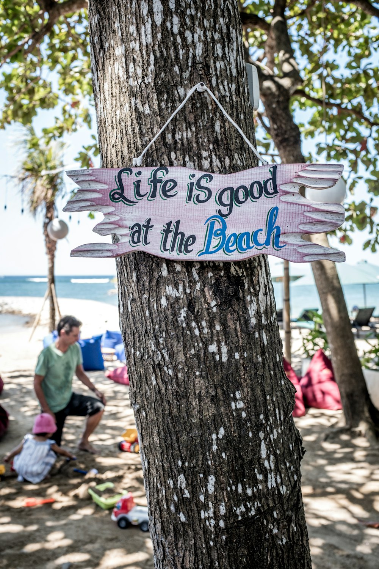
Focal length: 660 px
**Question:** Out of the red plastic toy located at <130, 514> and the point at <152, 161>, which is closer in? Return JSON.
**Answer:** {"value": "point at <152, 161>"}

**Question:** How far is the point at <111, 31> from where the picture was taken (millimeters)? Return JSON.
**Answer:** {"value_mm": 2332}

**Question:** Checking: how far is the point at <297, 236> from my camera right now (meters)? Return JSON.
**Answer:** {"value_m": 2.263}

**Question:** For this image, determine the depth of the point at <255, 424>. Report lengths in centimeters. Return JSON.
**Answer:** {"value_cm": 223.6}

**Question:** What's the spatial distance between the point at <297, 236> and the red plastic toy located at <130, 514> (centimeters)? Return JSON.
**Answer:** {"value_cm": 272.0}

